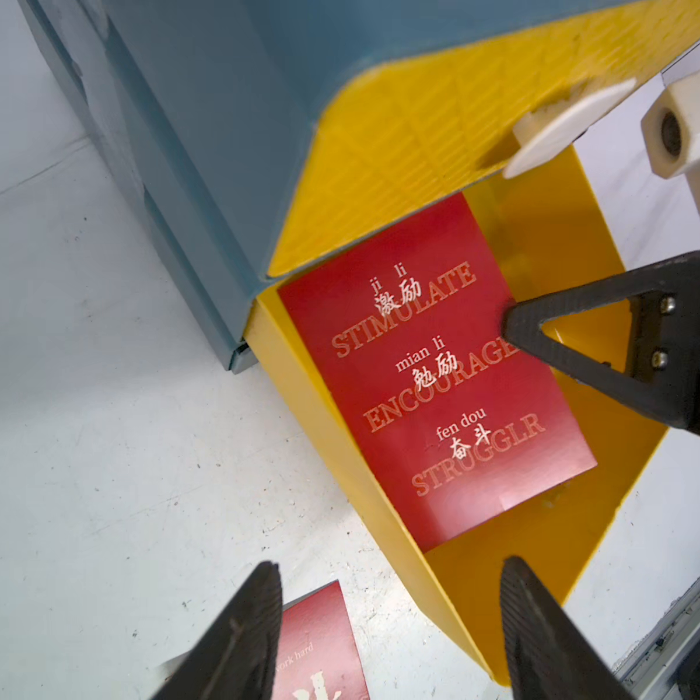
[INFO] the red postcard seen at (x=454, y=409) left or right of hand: right
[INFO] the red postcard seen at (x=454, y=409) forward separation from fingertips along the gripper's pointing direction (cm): 9.5
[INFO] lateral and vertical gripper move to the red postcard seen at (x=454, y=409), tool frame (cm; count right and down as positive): 3.5, 2.1
